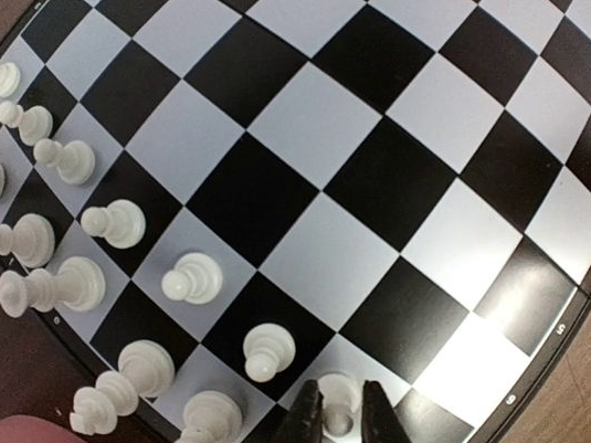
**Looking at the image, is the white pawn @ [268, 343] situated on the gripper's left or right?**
Left

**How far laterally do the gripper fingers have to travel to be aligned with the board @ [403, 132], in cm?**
1.9 centimetres right

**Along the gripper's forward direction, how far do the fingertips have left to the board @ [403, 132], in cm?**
~5.5 centimetres

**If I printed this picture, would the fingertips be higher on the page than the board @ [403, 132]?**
No

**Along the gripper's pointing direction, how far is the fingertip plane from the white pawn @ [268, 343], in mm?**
~15 millimetres

